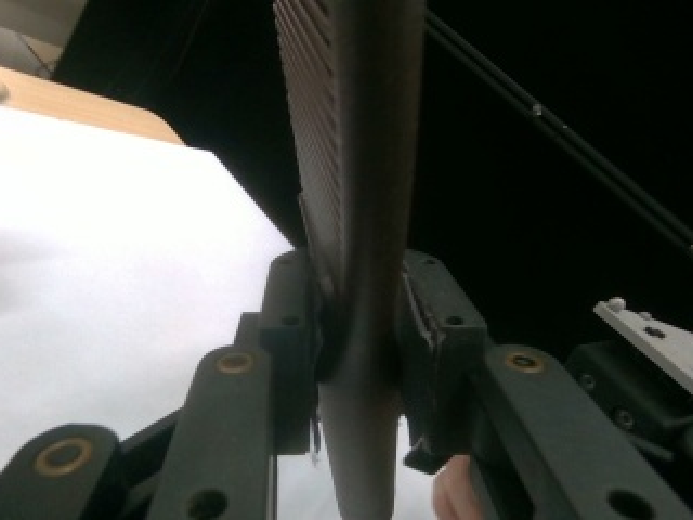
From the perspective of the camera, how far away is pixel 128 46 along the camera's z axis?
3.903 feet

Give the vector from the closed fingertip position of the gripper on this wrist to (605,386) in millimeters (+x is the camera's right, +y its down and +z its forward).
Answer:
(106, 46, 91)

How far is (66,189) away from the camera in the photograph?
1.044 ft

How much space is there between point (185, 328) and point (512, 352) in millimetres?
266

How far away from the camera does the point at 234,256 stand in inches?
16.56

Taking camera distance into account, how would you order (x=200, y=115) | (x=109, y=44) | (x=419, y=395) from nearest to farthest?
1. (x=419, y=395)
2. (x=109, y=44)
3. (x=200, y=115)

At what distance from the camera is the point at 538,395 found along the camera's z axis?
0.066m

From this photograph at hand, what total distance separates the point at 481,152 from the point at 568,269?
1.009 feet

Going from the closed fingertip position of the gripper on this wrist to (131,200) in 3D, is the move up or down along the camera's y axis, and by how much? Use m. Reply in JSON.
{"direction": "up", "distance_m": 0.055}

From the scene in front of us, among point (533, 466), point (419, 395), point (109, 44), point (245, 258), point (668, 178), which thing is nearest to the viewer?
point (533, 466)

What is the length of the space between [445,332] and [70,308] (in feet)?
0.796

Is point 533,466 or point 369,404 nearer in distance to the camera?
point 533,466

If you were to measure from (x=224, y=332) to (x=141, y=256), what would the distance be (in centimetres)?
8.0

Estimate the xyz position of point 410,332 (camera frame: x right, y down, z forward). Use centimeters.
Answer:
(1.1, 1.3, 8.3)

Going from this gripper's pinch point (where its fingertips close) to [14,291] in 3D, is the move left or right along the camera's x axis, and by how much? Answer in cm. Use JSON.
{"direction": "left", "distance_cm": 17.5}

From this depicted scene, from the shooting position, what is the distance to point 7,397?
191mm

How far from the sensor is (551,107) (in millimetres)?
1007

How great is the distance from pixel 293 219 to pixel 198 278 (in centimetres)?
88.6

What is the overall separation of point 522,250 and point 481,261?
0.087m

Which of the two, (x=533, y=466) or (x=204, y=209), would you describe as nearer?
(x=533, y=466)

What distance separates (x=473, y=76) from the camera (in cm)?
105.1

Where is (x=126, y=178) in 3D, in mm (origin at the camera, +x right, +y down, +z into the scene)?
(-188, -69, 384)

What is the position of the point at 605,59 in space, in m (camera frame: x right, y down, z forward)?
(0.507, -0.395, 0.964)

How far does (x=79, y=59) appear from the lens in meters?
1.153

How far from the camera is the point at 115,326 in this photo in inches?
10.34

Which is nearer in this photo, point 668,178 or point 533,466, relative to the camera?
point 533,466

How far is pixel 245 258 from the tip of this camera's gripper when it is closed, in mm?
333
